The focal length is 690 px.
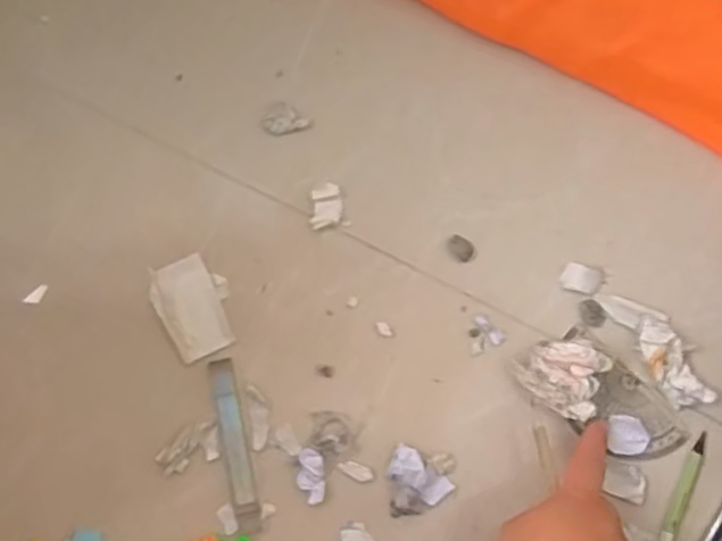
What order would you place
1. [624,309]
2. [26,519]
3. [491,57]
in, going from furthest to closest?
[491,57] → [624,309] → [26,519]

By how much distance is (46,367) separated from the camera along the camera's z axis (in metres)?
0.46

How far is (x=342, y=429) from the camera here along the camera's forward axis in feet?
1.48

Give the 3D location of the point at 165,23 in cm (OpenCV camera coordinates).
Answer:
(-15.1, -19.1, 53.0)

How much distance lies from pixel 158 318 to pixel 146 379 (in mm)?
41

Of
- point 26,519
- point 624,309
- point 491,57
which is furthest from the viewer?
point 491,57

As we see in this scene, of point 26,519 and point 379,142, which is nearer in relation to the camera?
point 26,519

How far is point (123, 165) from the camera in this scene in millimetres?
489

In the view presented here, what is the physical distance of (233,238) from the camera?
0.48 metres

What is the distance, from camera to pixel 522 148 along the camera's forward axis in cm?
51.9

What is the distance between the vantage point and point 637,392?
1.569 ft

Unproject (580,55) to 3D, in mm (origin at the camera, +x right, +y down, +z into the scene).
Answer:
(161, -158, 520)

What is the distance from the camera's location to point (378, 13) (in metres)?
0.54

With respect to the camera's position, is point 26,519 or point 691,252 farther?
point 691,252

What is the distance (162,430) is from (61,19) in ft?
1.07

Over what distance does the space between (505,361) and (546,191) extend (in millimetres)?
129

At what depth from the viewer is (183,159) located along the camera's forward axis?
0.49 m

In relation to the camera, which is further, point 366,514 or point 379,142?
point 379,142

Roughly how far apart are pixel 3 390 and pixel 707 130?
20.70 inches

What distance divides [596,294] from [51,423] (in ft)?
1.25

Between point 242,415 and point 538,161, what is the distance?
27.7 centimetres

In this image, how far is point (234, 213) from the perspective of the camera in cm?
48.9

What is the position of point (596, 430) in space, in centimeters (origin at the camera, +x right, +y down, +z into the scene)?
(14.9, 10.2, 45.1)
